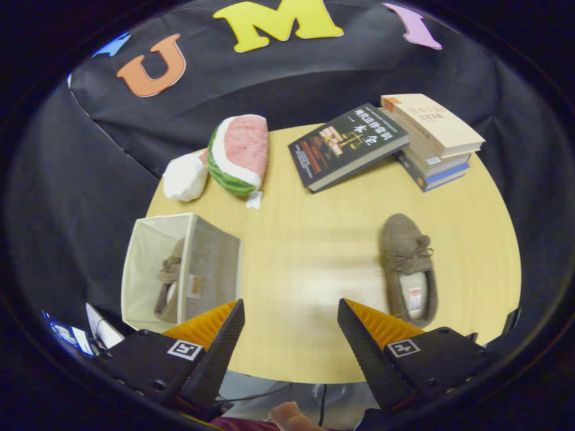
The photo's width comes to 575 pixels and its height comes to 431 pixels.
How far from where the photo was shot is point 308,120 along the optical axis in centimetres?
65.3

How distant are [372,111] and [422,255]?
397 mm

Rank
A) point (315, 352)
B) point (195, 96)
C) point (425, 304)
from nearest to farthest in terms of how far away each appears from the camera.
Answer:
point (425, 304) < point (315, 352) < point (195, 96)

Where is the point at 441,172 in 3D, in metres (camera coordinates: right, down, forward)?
(0.353, -0.117, 0.329)

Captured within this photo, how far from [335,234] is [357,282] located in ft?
0.39

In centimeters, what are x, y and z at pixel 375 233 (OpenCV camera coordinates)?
(17.6, 4.0, 35.9)

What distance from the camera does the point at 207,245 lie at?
307mm

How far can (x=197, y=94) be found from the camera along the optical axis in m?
0.53

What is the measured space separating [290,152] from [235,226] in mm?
259

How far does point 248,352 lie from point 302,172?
47.7 centimetres

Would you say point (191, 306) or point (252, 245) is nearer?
point (191, 306)

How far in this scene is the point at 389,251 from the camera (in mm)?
291

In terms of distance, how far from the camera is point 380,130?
1.164 feet

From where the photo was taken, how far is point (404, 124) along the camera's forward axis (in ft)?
1.25

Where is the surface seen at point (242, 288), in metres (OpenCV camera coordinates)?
(-0.096, 0.176, 0.376)

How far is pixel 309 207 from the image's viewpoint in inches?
17.03

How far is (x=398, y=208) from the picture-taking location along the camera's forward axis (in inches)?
14.58

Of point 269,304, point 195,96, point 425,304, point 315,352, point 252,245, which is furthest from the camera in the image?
point 195,96

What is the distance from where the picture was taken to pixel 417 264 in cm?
25.1

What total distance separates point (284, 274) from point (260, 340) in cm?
17.3

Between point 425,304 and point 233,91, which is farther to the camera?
point 233,91

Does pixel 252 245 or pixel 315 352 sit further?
pixel 252 245

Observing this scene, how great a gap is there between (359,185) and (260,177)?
0.23 metres
